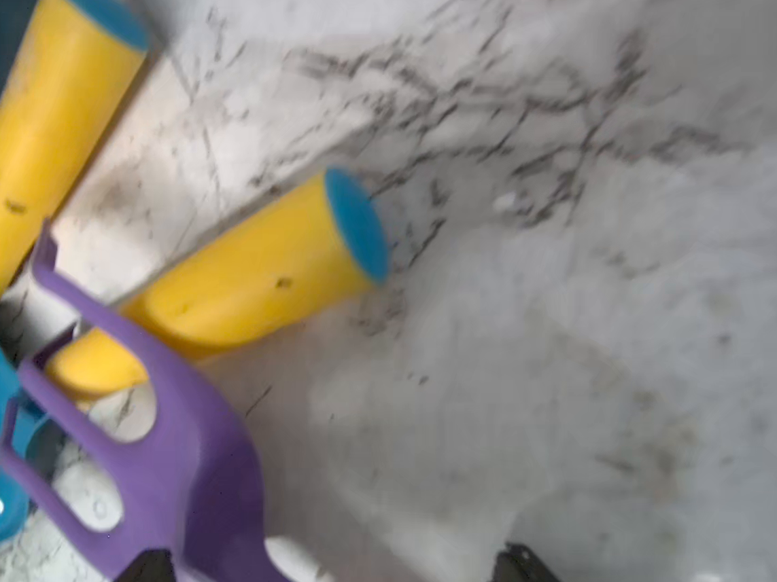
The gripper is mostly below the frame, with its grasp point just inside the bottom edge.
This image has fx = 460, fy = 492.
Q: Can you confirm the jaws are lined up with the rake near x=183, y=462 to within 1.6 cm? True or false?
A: false
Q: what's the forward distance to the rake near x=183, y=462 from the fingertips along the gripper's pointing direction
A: 14 mm
